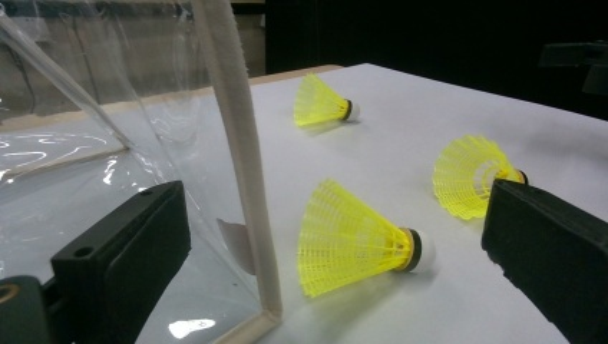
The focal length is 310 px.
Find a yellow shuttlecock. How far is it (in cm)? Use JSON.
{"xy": [472, 162], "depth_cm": 26.6}
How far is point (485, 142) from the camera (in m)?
0.240
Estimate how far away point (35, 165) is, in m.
0.277
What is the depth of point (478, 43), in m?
0.817
